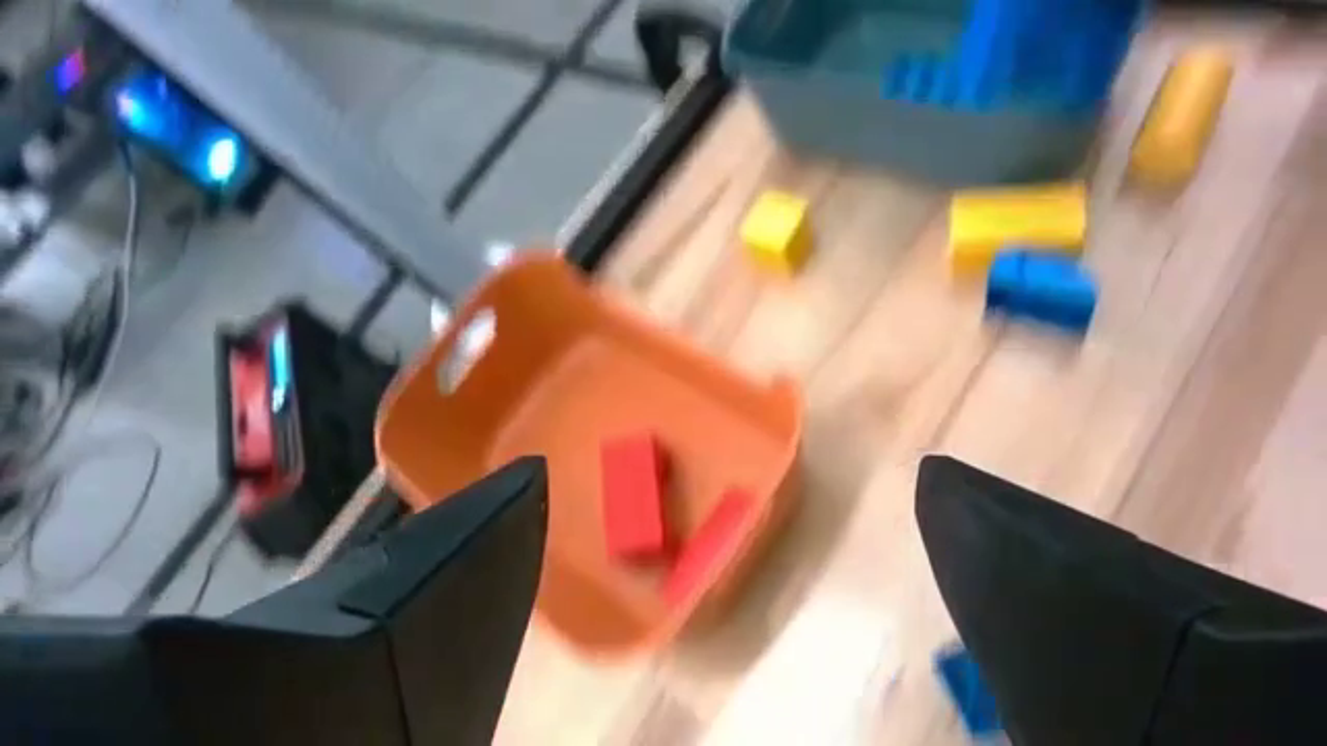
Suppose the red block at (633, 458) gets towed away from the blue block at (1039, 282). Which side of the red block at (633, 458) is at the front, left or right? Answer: left
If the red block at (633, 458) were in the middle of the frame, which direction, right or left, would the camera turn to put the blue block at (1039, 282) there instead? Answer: right
